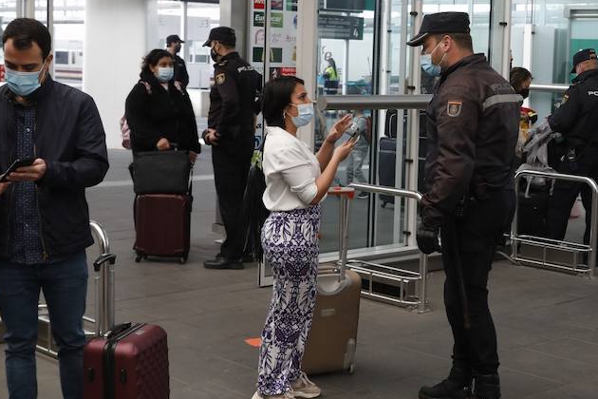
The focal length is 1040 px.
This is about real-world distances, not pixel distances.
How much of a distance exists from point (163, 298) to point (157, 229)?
1284 mm

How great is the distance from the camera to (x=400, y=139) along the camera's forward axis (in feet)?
27.2

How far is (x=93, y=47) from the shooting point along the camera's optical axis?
1475 cm

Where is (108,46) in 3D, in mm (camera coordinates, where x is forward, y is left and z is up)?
(14714, 2618, 2133)

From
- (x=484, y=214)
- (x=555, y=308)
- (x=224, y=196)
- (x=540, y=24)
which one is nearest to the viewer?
(x=484, y=214)

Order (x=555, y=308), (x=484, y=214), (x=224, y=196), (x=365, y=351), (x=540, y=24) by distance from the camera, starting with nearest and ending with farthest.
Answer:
(x=484, y=214), (x=365, y=351), (x=555, y=308), (x=224, y=196), (x=540, y=24)

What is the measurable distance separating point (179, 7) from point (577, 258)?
2704cm

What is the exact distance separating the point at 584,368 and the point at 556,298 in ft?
5.54

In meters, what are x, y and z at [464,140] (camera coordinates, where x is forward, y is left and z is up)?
(4.53, -0.73, 0.26)

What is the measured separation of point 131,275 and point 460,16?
3.93m

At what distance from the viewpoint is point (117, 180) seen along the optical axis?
13.7 meters

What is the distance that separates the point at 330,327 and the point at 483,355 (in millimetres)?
867

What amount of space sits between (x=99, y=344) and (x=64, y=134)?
0.79 meters

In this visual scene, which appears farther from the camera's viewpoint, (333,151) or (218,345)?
(218,345)

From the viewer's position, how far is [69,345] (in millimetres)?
4180

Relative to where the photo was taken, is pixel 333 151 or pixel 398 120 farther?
pixel 398 120

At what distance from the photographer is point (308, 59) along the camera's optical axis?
738 centimetres

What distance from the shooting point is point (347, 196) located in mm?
5944

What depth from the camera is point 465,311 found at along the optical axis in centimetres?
472

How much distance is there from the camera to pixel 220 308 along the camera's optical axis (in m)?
6.81

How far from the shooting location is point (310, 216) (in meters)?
4.74

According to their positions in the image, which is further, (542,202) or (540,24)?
(540,24)

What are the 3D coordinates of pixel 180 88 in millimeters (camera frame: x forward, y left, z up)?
(8745, 970, 920)
